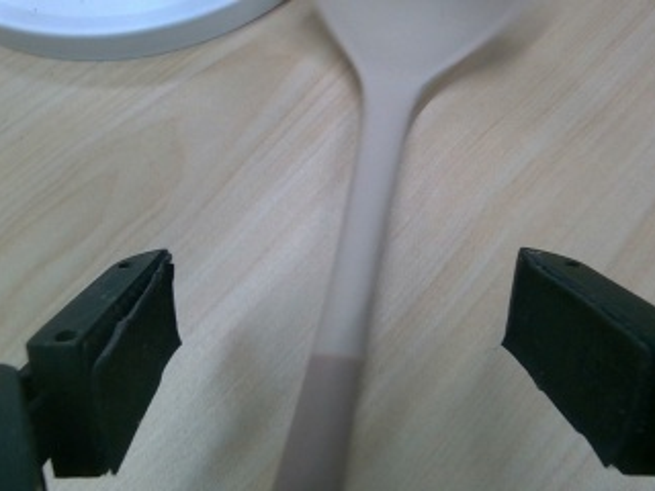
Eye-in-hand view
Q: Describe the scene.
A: A beige-grey utensil with a long handle lies on a light wood-grain surface between two black gripper fingers. The end of its handle is a darker shade, and its wide head is cut off by the top of the view. Part of a pale, rounded object shows in the upper left corner.
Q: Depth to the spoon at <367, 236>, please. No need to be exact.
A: Looks like 15 cm.
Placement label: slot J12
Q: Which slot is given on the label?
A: The label gives slot J12.
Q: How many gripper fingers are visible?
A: Two gripper fingers are visible.
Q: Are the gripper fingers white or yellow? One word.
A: Black
